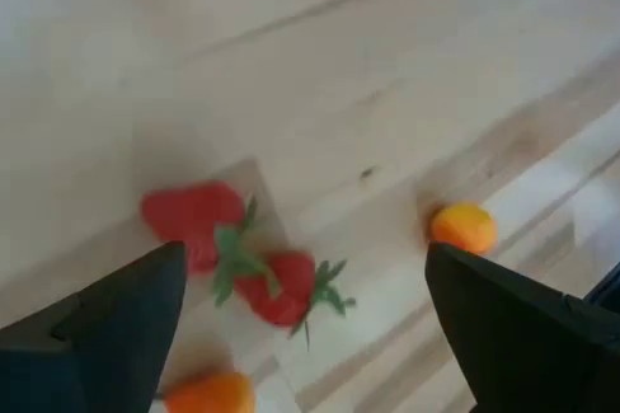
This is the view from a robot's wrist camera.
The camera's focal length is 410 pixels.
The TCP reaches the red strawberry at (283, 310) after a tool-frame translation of 0.3 inches left, 1.6 inches down and 1.3 inches forward.
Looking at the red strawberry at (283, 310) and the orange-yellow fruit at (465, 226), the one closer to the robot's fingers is the red strawberry.
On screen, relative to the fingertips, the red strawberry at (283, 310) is lower.
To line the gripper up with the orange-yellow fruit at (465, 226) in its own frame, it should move 3.3 inches right and 1.3 inches down.
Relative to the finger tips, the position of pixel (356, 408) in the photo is lower.
